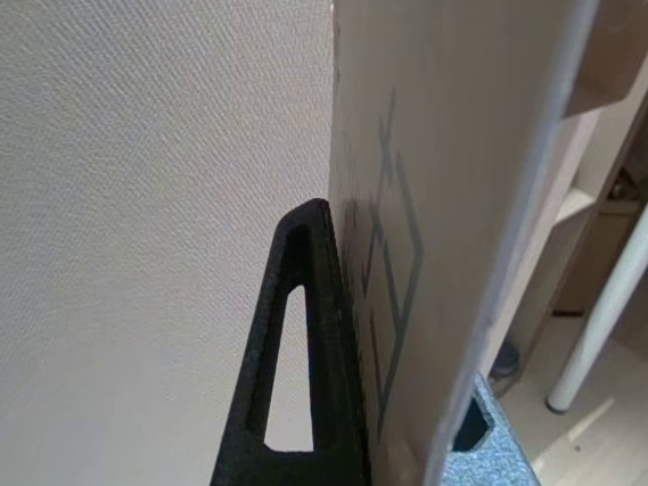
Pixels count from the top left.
**Question:** Estimate, in the real 3D scene, the distance from point column 63, row 459 to point column 18, row 355. (in inches) A rough figure will do. Don't use digits.
**Answer:** Two inches.

**Question:** the depth at point column 63, row 459 (inches)? A rough figure will do. Don't use digits.
**Answer:** Nine inches.

**Question:** For this image, determine the depth of point column 2, row 299. (in inches) A rough figure will do. Don't use digits.
**Answer:** Seven inches.

**Question:** What is the distance between the camera and point column 18, row 355 (inches)? A rough figure will do. Don't use digits.
**Answer:** Eight inches.

